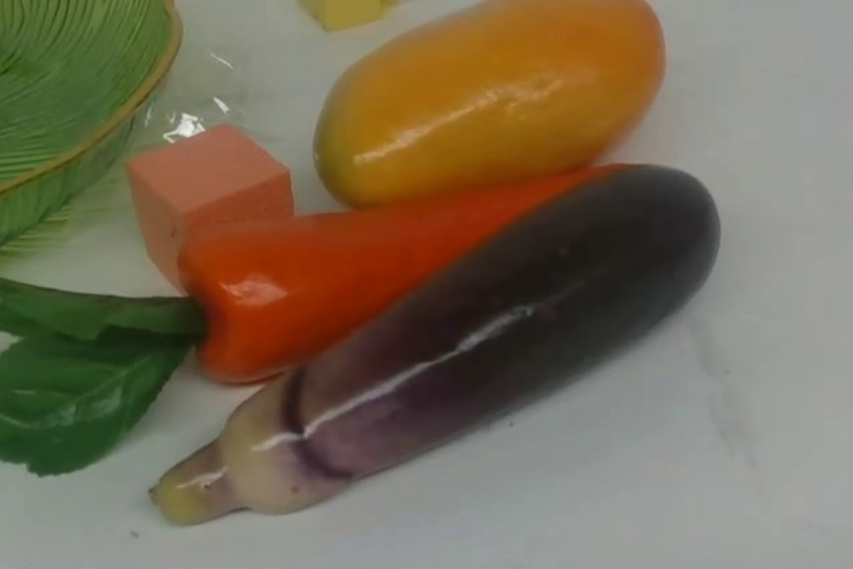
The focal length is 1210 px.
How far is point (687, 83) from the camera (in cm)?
43.4
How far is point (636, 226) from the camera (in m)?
0.31
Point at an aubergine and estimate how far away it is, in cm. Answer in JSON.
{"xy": [594, 266], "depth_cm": 30.3}
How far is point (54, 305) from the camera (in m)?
0.29
